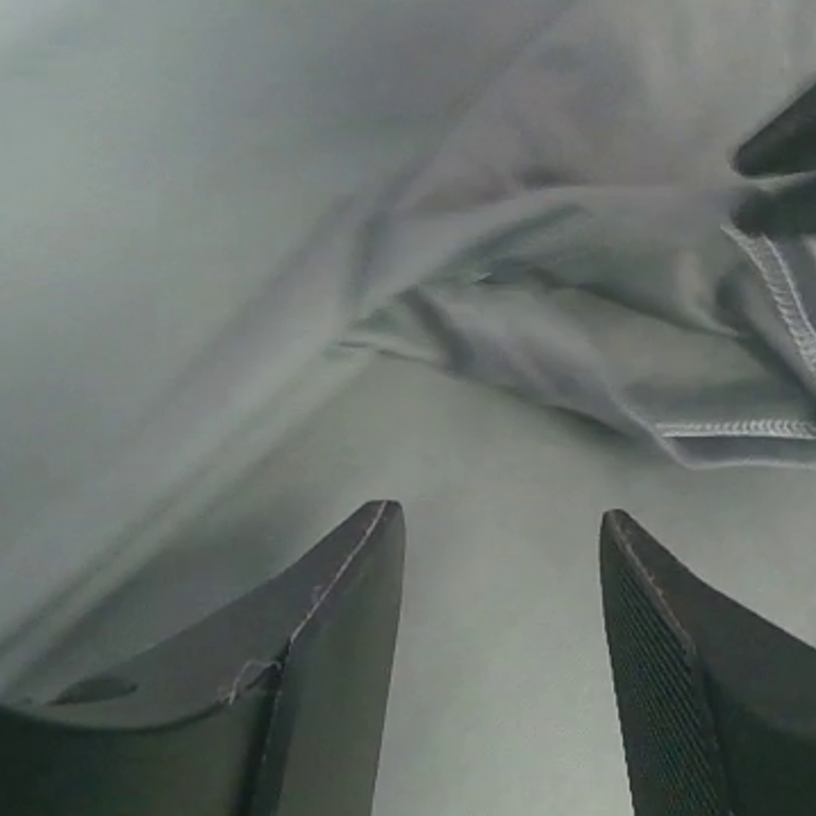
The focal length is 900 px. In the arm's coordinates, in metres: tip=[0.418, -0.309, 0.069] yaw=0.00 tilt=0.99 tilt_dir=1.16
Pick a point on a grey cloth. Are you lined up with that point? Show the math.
Grey cloth: pixel (239, 203)
Going straight down, the gripper lands at: (376, 500)
Error right in the image ≈ -0.030 m
Error up in the image ≈ 0.059 m
Image right, in the arm's axes = (cos(yaw), sin(yaw)) = (cos(0.00), sin(0.00)) = (1.000, 0.000)
Image up, in the arm's axes = (-sin(yaw), cos(yaw)) = (0.000, 1.000)
Move = error right × image right + error up × image up = -0.030 × (1.000, 0.000) + 0.059 × (0.000, 1.000) = (-0.030, 0.059) m
Target = tip + move = (0.418, -0.309) + (-0.030, 0.059) = (0.388, -0.250) m
Distance to move = √((-0.030)² + 0.059²) = 0.066 m
Lined up (within 0.02 m)? 0.066 ≥ 0.02, so no
